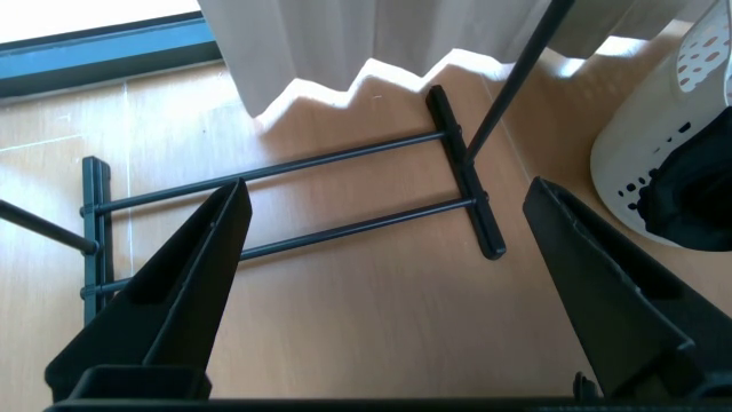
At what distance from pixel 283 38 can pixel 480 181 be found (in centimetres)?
50.2

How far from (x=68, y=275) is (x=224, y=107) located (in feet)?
1.549

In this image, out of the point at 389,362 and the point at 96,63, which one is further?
the point at 96,63

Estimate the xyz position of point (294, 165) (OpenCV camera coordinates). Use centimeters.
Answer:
(-15.4, -8.6, 81.0)

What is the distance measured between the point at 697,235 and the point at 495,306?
0.329m

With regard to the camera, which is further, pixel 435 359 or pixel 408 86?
pixel 408 86

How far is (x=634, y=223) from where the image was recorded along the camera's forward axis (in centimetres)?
75.9

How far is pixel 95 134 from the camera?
840mm

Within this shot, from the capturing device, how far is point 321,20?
0.671 metres

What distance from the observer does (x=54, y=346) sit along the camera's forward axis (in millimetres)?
679

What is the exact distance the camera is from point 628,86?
0.946 meters

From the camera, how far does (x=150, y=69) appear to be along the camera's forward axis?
89.8 cm

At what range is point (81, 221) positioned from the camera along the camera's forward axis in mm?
762

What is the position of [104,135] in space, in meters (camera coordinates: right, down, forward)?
(-0.590, -0.157, 0.839)

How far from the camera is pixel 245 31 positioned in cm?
63.4

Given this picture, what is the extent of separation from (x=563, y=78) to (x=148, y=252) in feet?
3.428

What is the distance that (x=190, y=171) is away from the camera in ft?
2.664

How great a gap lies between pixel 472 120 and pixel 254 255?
0.577 meters

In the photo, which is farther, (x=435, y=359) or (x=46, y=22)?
(x=46, y=22)

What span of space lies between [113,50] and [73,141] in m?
0.228

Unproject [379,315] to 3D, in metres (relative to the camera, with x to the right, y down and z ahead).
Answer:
(0.025, 0.210, 0.717)
